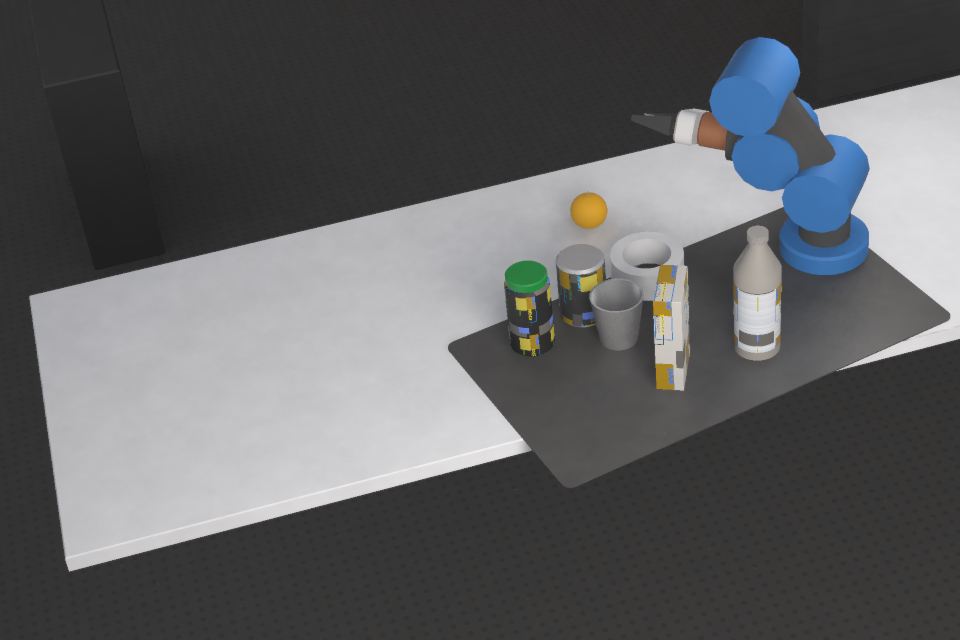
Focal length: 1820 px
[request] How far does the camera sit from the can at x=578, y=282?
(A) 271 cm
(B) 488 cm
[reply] A
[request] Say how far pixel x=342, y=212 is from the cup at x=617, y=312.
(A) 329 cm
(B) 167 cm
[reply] B
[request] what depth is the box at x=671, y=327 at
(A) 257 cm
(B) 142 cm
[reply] A
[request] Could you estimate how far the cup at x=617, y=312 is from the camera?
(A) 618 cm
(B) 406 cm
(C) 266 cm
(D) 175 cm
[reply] C
